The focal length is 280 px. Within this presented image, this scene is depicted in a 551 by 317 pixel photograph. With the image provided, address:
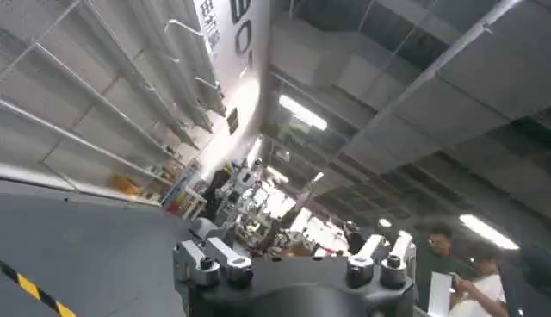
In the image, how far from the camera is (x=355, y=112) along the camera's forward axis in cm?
537.0

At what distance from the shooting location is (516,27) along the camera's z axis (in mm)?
2152
